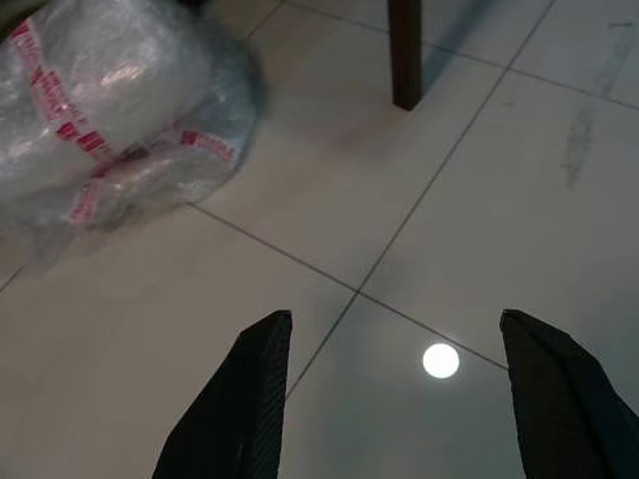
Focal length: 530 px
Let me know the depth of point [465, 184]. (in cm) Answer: 87.5 cm from the camera.
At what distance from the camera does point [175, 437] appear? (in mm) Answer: The depth is 75 mm.
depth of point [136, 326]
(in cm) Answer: About 84.8 cm from the camera.
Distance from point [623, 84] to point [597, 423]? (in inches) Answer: Roughly 40.4 in in a straight line.
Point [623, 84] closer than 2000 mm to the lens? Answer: Yes
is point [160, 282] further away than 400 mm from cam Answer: Yes
